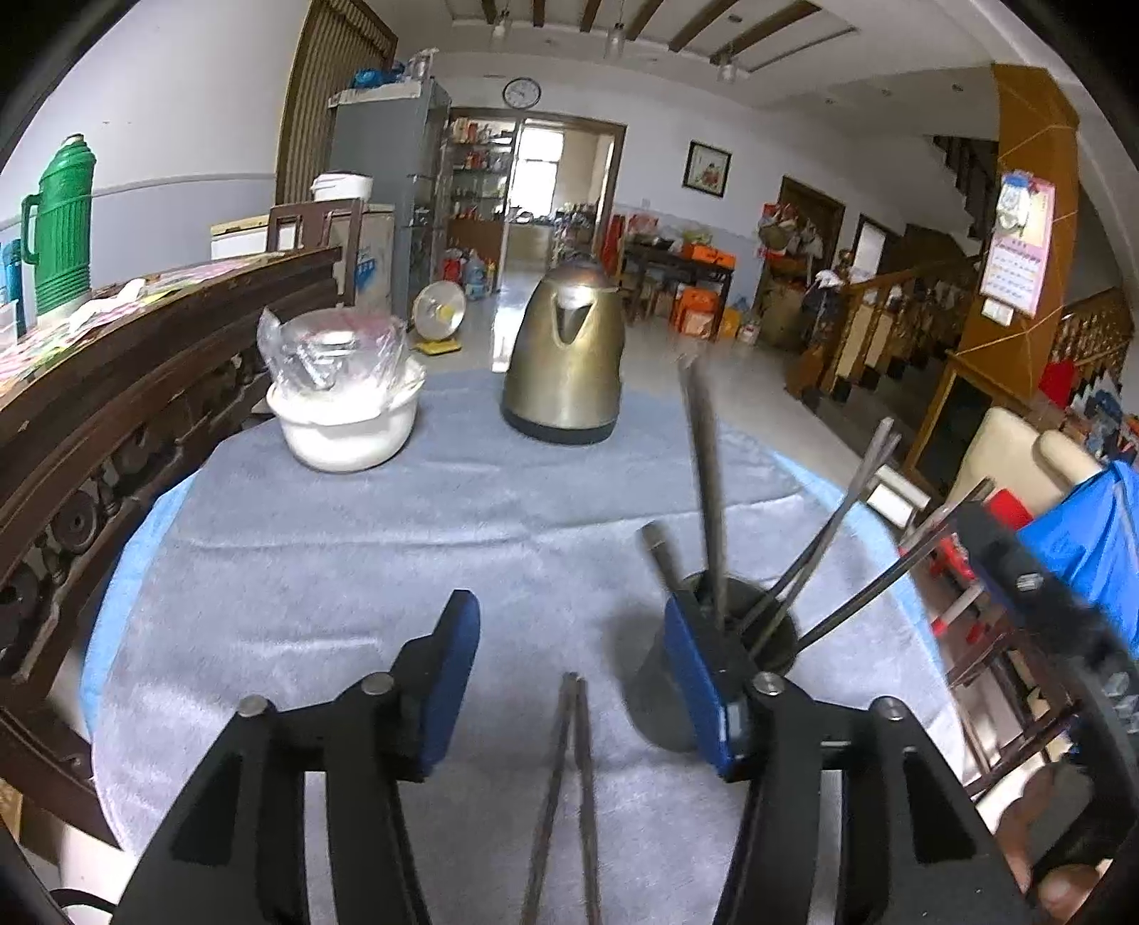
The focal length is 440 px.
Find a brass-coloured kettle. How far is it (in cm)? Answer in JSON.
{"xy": [562, 356], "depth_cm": 48.6}
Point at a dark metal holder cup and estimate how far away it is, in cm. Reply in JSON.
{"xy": [658, 701], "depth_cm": 23.0}
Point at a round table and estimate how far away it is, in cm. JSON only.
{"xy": [427, 540], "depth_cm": 37.3}
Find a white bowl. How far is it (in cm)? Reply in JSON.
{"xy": [342, 427], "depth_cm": 37.9}
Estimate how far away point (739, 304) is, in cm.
438.9
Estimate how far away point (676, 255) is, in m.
3.577
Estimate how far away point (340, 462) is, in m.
0.411
